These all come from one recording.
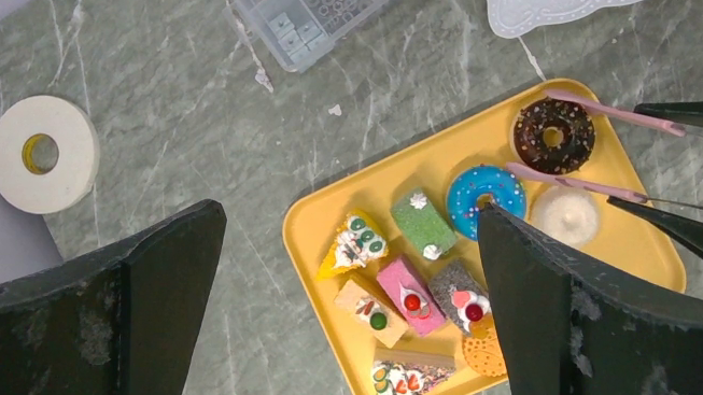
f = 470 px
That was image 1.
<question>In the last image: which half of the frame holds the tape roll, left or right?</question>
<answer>Left</answer>
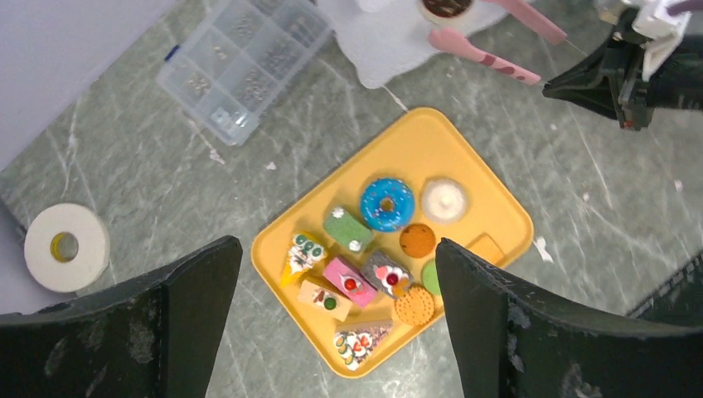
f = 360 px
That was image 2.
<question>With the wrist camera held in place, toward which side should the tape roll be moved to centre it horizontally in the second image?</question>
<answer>Right</answer>
